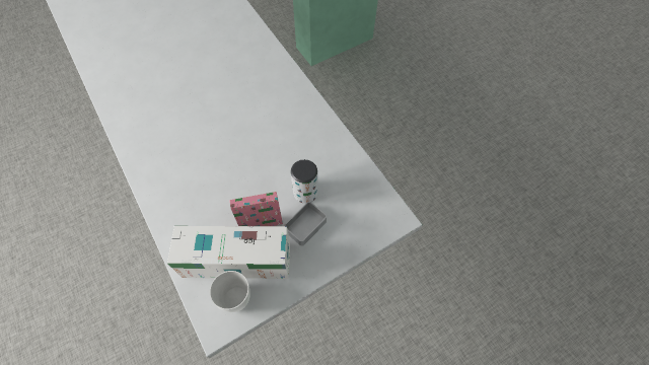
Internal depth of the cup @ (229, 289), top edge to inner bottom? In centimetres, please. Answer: About 8.6 centimeters.
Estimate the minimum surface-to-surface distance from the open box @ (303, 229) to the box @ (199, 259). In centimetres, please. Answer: About 1.4 centimeters.
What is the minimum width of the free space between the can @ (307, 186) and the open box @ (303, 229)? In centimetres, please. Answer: About 0.9 centimeters.
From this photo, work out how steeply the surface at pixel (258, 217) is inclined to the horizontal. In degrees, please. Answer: About 90°.
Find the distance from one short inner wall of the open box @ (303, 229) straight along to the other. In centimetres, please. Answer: About 9.1 centimeters.
